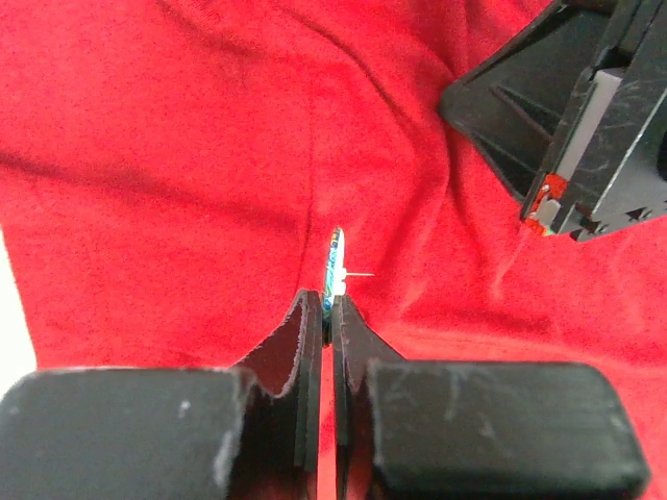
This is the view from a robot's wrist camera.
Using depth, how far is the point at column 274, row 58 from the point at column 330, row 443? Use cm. About 18.7 centimetres apart.
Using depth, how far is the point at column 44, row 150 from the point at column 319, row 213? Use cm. About 11.6 centimetres apart.
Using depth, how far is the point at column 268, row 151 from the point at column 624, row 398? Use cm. About 25.7 centimetres apart.
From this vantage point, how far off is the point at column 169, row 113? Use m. Around 0.172 metres.
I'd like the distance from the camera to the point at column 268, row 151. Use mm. About 183 millimetres.
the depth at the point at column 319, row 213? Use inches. The depth is 7.5 inches.
